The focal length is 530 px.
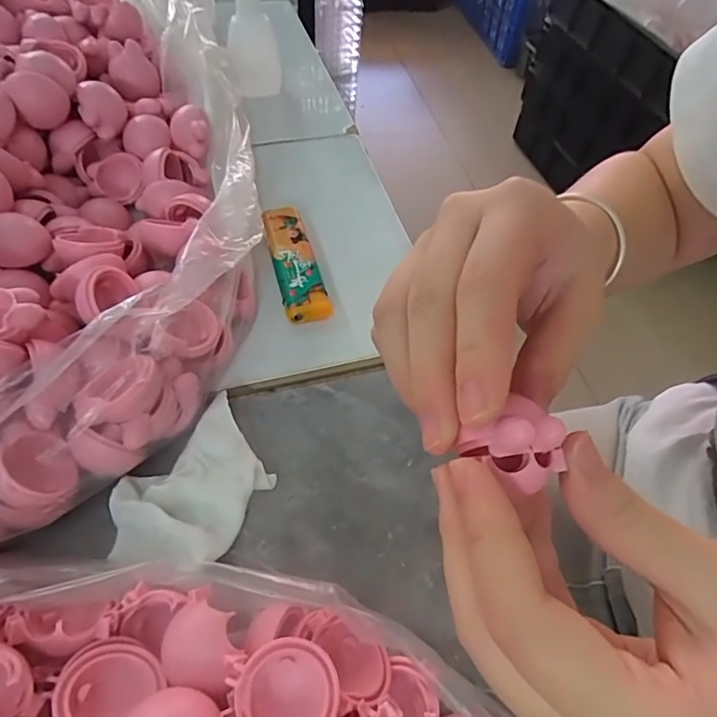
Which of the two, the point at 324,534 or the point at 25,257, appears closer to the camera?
the point at 324,534

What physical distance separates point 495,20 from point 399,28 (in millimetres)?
418

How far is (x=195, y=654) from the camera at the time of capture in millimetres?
156

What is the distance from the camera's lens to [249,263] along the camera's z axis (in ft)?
0.86

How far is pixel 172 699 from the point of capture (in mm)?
147

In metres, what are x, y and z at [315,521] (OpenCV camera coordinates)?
(-0.018, 0.068, 0.214)

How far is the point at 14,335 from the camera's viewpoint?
193mm

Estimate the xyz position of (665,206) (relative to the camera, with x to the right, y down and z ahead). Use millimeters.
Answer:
(198, -97, 342)

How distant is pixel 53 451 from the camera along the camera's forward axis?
197 mm

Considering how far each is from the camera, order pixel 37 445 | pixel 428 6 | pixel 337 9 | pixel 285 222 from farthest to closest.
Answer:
pixel 428 6 → pixel 337 9 → pixel 285 222 → pixel 37 445

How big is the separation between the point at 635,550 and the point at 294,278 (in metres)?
0.20

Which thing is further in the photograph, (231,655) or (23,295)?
(23,295)

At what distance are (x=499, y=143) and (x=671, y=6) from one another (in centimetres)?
85.7

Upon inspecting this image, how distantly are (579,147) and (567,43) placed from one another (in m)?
0.30

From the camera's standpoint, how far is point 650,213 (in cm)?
34.6

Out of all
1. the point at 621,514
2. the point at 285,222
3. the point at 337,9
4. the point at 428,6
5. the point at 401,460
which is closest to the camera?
the point at 621,514

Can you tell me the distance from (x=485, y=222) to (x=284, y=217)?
162 millimetres

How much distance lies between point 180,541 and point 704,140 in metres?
0.33

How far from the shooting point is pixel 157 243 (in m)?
0.26

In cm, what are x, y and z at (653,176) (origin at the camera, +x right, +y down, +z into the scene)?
(19.1, -11.7, 34.4)

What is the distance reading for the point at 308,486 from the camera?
22.2 centimetres

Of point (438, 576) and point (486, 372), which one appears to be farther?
point (438, 576)

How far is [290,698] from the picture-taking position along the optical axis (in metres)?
0.15
